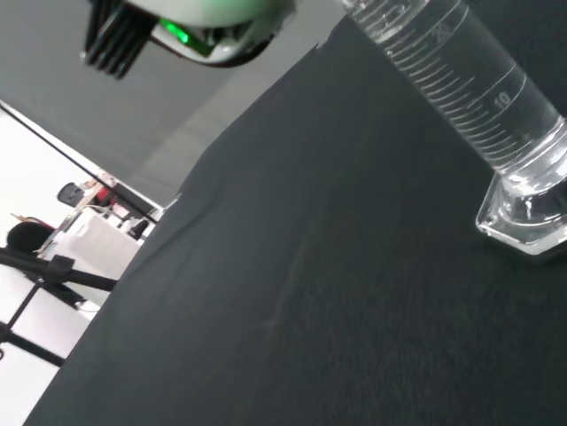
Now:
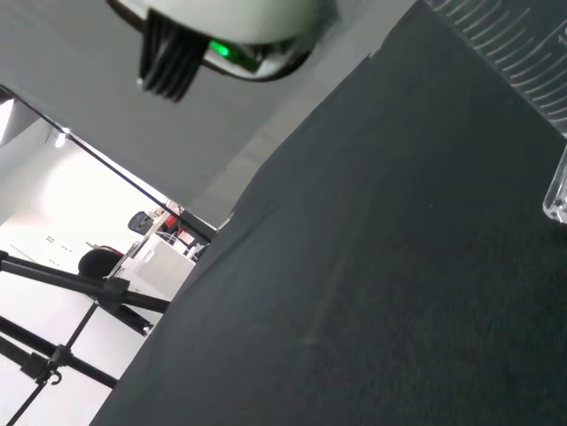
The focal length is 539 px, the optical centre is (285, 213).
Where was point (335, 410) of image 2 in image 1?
[301, 384]
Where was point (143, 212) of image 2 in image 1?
[72, 183]
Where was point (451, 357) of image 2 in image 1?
[401, 341]
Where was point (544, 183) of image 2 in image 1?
[477, 200]
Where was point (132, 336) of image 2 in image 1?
[63, 312]
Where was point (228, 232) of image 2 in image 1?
[175, 214]
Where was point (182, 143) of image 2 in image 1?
[121, 116]
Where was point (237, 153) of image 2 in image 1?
[179, 130]
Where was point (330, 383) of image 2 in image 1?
[294, 362]
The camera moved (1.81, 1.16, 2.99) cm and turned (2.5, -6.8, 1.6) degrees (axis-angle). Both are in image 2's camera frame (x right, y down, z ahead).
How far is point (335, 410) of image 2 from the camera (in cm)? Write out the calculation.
Same point in image 1: (301, 384)
Lens distortion: small
With the camera's turn undone = (301, 384) rotated by (-2.5, 6.8, -1.6) degrees = (372, 411)
Disparity in x = 372 - 335 = 37 px
Pixels from centre = 372 - 285 = 87 px
Depth = (focal length · move right - pixels from centre · move ahead) / disparity = (539 · 1.81 - 87 · 2.99) / 37 = (975.59 - 260.13) / 37 = 715.46 / 37 = 19.3 cm
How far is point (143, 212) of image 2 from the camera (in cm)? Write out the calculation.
Same point in image 1: (72, 183)
Lens distortion: small
With the camera's turn undone = (72, 183) rotated by (-2.5, 6.8, -1.6) degrees = (143, 212)
Disparity in x = 143 - 143 = 0 px, too small to triangulate
Depth ≈ 686.1 cm
